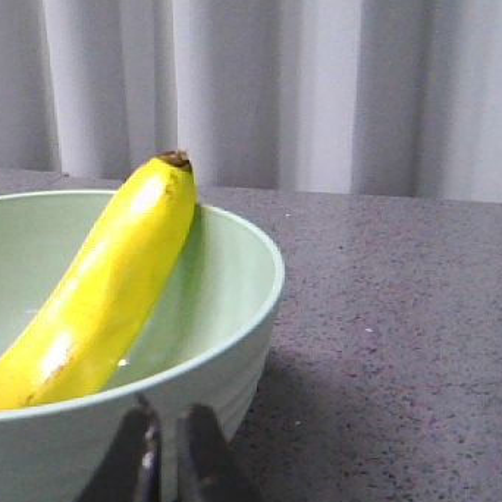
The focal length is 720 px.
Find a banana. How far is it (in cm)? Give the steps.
Location: (90, 320)
Edges: (57, 285), (128, 347)
Size in the image = sqrt((128 - 57)^2 + (347 - 285)^2) = 94 px
Physical size ≈ 4.2 cm
Distance from the camera = focal length * physical size / size in the image = 720 * 4.2 / 94 = 32.2 cm
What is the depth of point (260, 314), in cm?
23.9
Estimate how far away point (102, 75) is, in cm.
71.9
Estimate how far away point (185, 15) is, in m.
0.65
